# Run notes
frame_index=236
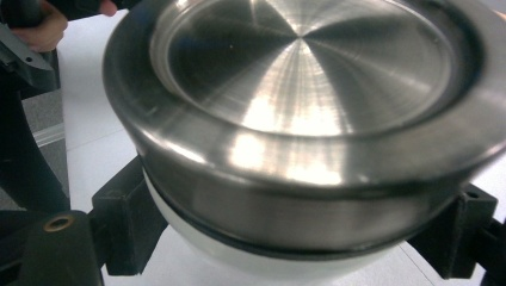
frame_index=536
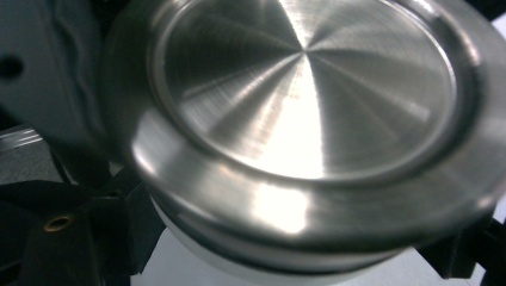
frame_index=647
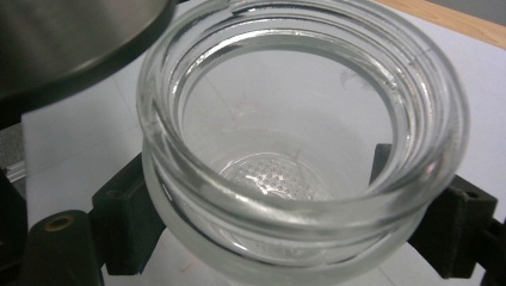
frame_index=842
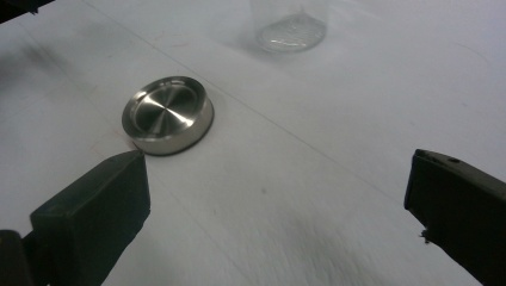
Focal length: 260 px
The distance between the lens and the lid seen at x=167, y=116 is 0.21 metres.
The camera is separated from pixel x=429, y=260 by 0.14 metres.
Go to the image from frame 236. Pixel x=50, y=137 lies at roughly 1.24 metres from the camera.
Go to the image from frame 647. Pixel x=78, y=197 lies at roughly 0.22 metres from the camera.
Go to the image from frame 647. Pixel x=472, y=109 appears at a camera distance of 0.25 metres.
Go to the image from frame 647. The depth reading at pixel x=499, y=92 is 0.26 metres.
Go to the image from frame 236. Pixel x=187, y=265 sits 0.17 metres from the camera.
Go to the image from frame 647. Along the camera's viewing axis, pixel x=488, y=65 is 0.29 metres out.
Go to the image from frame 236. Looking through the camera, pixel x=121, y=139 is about 0.24 metres away.
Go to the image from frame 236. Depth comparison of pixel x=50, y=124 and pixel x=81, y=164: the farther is pixel x=50, y=124.
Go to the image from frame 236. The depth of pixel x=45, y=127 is 1.28 metres.
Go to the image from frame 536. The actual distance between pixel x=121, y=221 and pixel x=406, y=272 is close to 0.18 metres.
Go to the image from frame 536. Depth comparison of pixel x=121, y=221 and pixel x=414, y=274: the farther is pixel x=414, y=274.
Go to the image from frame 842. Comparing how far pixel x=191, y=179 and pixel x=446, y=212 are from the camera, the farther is pixel x=191, y=179.
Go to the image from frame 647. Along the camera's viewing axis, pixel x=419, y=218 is 0.08 metres out.
